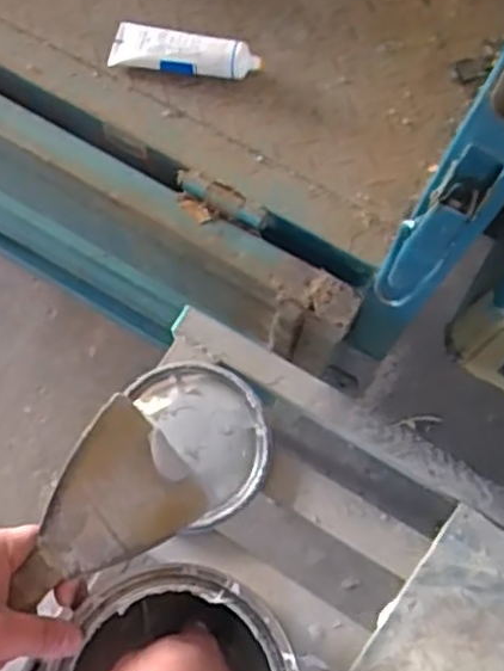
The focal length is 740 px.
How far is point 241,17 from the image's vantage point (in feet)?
2.492

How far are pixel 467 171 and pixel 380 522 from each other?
314 millimetres

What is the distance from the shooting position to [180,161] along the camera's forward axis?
71.4cm

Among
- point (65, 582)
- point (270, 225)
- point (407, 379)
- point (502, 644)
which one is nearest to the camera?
point (65, 582)

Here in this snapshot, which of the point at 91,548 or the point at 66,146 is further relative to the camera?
the point at 66,146

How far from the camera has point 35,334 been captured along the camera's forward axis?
55.66 inches

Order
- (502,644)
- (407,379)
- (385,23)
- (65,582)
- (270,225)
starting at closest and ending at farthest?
1. (65,582)
2. (502,644)
3. (270,225)
4. (385,23)
5. (407,379)

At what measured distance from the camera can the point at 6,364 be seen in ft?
4.606

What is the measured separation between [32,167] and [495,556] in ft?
1.899

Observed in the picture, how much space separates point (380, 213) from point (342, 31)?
0.225 metres

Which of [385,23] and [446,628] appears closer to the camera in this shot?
[446,628]

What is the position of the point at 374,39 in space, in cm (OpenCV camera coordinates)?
(13.0, -31.5, 76.8)

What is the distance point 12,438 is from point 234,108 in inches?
33.73

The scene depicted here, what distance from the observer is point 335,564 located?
52.56 inches

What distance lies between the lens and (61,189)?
778 millimetres

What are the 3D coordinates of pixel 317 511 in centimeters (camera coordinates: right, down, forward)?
(5.5, 14.9, 63.9)

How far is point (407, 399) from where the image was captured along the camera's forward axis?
141.8 centimetres

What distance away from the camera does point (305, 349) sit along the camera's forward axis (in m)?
0.771

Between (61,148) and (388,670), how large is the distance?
0.552m

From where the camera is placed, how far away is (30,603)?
45.4 cm

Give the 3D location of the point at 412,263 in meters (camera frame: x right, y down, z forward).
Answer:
(0.120, -0.055, 0.552)

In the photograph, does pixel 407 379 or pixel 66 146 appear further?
pixel 407 379

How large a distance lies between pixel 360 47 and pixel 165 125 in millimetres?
229
